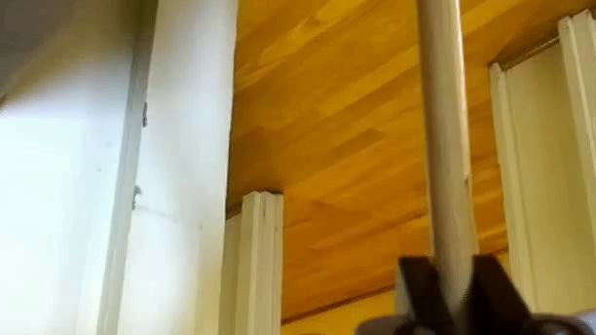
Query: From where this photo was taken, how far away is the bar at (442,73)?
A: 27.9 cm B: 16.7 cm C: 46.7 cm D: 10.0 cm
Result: B
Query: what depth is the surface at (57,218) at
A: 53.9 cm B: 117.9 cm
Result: A
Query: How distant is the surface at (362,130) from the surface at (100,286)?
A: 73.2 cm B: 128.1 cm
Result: B
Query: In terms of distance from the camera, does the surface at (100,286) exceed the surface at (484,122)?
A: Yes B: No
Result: B
